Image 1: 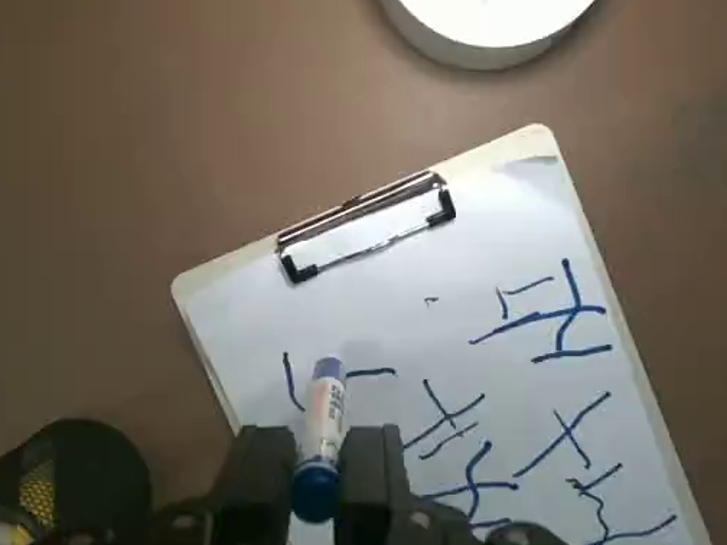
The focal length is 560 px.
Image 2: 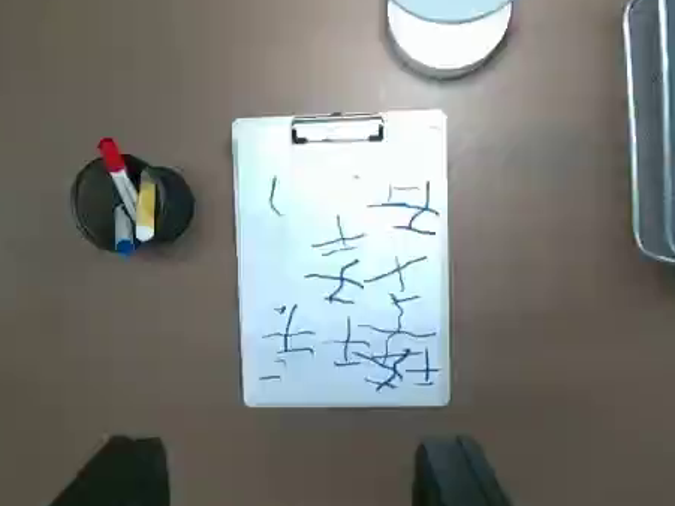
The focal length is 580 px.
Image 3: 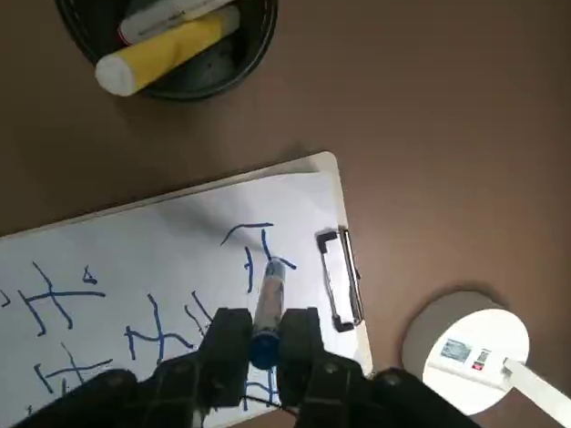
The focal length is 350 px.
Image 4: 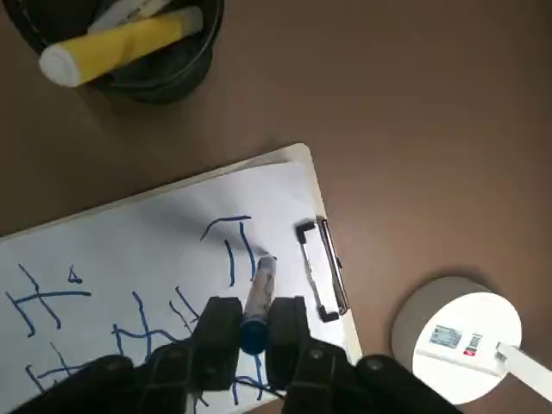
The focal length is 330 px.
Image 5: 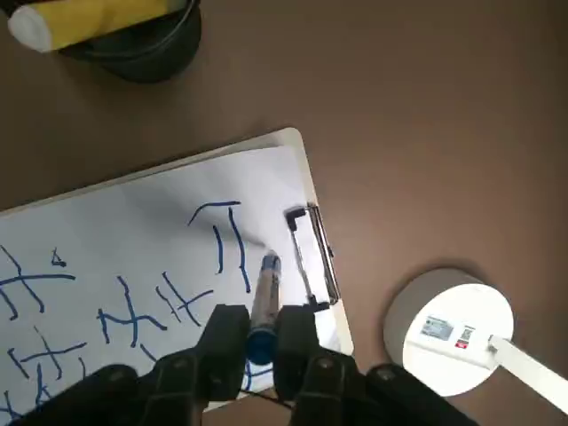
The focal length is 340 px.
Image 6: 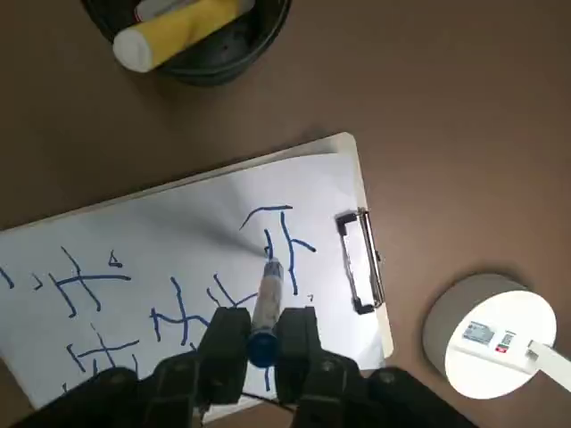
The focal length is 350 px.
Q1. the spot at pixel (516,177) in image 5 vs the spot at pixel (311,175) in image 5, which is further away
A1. The spot at pixel (516,177) in image 5

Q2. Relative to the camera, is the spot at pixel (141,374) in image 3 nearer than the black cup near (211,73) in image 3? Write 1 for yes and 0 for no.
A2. 0

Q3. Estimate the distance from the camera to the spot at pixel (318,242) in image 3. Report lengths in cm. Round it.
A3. ~29 centimeters

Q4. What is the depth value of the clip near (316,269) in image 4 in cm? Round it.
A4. ~29 centimeters

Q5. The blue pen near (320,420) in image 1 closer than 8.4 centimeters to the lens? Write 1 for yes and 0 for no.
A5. 0

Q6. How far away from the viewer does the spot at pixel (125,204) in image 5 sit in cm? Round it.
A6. ~25 centimeters

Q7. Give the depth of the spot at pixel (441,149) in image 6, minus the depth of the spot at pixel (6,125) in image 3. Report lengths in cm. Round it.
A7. 6 centimeters

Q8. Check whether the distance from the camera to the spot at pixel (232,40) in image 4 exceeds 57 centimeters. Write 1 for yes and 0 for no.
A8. 0

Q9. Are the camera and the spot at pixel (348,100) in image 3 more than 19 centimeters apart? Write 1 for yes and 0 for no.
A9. 1

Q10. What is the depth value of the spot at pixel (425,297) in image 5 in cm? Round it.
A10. ~30 centimeters

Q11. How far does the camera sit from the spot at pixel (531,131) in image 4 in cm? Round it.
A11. ~31 centimeters

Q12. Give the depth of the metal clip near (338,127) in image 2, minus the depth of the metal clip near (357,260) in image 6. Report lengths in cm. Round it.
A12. 30 centimeters

